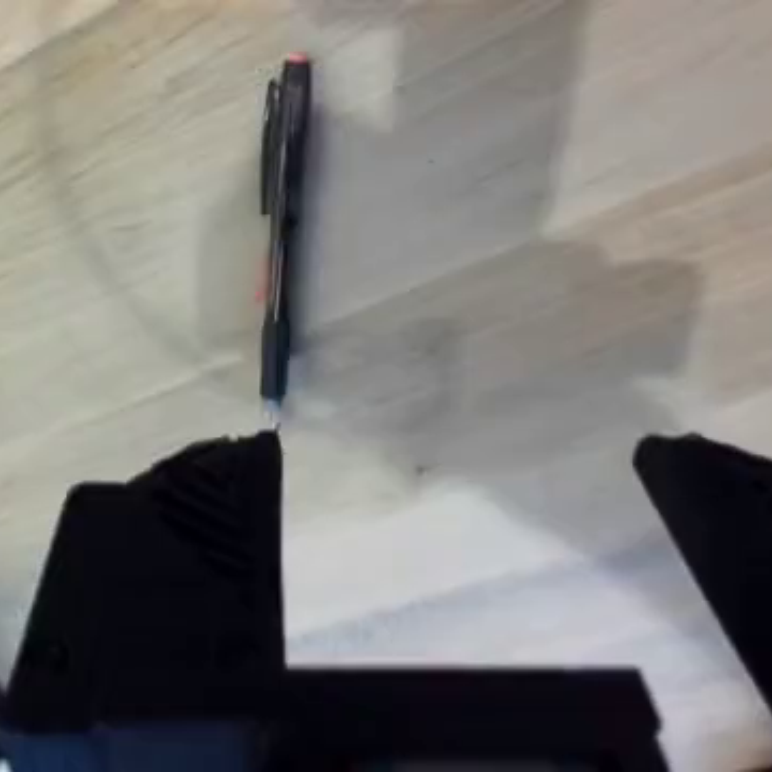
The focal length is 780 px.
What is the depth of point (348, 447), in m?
0.331
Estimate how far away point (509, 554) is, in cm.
34.2
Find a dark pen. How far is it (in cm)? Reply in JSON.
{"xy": [279, 226], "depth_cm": 28.8}
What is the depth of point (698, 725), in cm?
36.9
